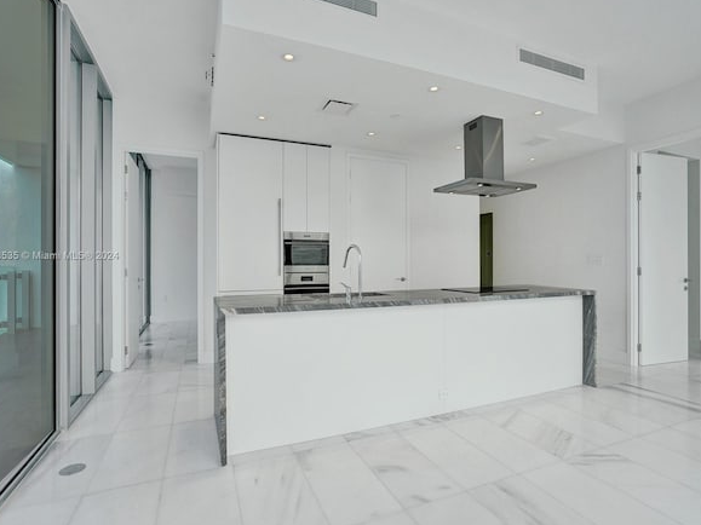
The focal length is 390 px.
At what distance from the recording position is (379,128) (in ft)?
12.4

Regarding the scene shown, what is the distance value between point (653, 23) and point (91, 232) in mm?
4854

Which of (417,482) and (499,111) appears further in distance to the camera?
(499,111)

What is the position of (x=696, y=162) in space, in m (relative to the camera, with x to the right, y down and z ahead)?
(4.45, -1.29, 5.00)

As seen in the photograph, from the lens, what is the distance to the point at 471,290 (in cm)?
343

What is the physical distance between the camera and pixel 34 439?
7.67 feet

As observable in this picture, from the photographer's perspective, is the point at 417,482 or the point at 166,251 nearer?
the point at 417,482

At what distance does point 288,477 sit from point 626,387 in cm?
323

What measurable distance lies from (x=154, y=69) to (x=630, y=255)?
17.6 ft

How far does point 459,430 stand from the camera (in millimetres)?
2685

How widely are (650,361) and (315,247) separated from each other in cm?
400

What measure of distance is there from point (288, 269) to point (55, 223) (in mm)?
2041

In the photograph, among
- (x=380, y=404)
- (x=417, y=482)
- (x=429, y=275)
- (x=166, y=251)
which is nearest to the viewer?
(x=417, y=482)

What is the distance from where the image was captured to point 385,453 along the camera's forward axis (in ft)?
7.77

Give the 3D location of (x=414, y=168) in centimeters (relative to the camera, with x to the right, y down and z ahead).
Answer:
(79, -115, 478)

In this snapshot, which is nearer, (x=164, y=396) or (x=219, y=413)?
(x=219, y=413)

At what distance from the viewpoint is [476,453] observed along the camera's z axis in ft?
7.75

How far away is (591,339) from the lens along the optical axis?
11.7ft

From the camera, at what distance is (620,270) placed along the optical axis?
4595 mm

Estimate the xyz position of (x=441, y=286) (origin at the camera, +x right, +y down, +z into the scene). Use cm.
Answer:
(115, 30, 496)

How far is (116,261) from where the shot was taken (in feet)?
13.8

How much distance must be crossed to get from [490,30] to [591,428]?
9.47ft

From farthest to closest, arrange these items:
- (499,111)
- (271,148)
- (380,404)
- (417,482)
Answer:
(271,148) → (499,111) → (380,404) → (417,482)
